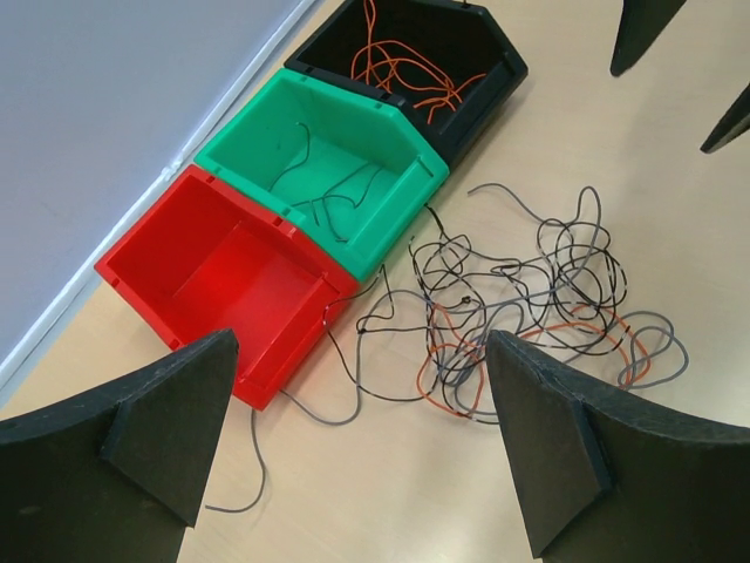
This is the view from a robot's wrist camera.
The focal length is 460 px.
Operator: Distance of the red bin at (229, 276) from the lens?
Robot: About 0.424 m.
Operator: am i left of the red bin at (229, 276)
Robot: No
